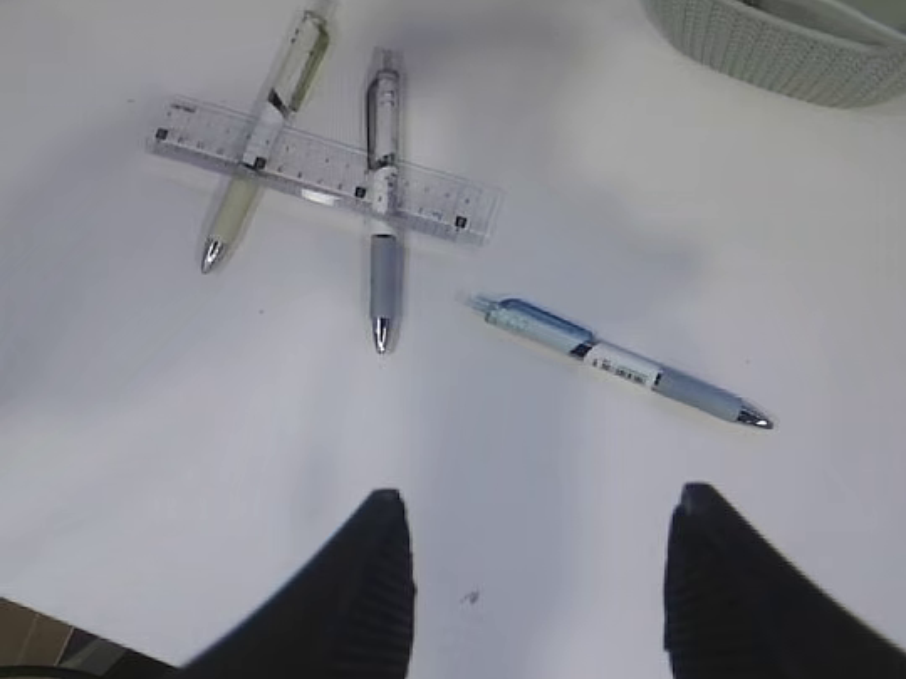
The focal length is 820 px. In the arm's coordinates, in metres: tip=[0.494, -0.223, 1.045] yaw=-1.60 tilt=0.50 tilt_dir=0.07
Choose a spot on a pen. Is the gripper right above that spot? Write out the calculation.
Pen: at (515, 317)
Where the gripper would land: (552, 433)
Error right in the picture ~ -0.017 m
Error up in the picture ~ 0.054 m
Picture right, in the arm's axes = (cos(yaw), sin(yaw)) = (cos(-1.60), sin(-1.60)) = (-0.029, -1.000)
Picture up, in the arm's axes = (-sin(yaw), cos(yaw)) = (1.000, -0.029)
Move = error right * picture right + error up * picture up = -0.017 * (-0.029, -1.000) + 0.054 * (1.000, -0.029) = (0.054, 0.015) m
Goal = tip + move = (0.494, -0.223) + (0.054, 0.015) = (0.548, -0.208) m
Distance to move = sqrt(0.054**2 + 0.015**2) = 0.056 m
Lined up (within 0.02 m)? 0.056 >= 0.02, so no
